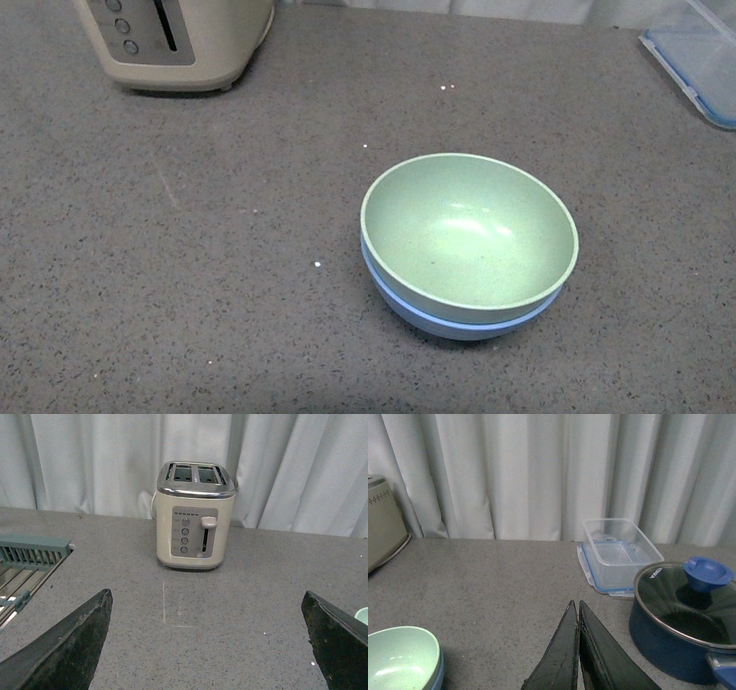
From this vantage point, how far off is the green bowl at (363,616)?
[1] 127 millimetres
[2] 214 millimetres
[3] 359 millimetres
[4] 605 millimetres
[3]
State whether the green bowl at (363,616) appears left or right of the gripper.
[1] right
[2] left
[1]
